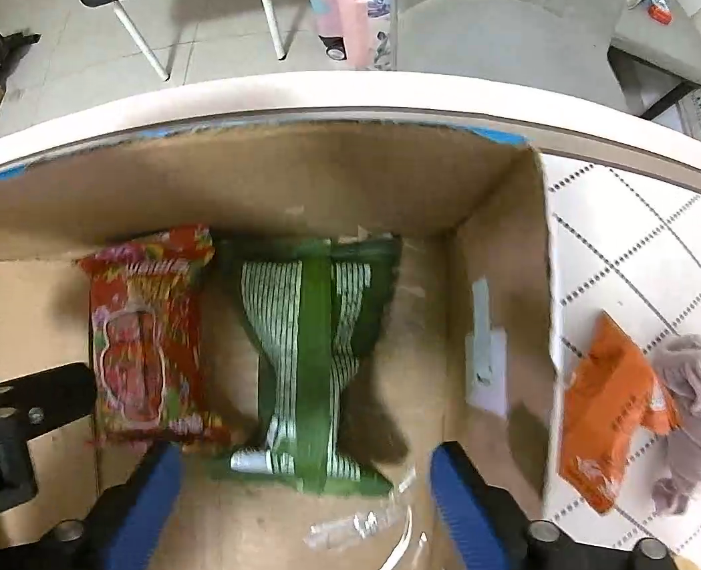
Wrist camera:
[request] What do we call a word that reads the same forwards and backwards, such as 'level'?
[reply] It is called a palindrome.
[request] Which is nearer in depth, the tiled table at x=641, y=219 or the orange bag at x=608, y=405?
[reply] Should be the orange bag.
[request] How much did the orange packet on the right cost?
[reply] Can't tell from the photo.
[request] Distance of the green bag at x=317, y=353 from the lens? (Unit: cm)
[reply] Looks like 15.3cm.
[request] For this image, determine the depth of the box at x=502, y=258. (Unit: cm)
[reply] Somewhere near 13.3cm.
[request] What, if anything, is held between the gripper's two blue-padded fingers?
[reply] The fingers are open and aren't holding anything.
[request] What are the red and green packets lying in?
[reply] They are lying inside an open brown cardboard box.
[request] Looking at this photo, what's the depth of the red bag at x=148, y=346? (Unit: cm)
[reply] Close to 17.6cm.
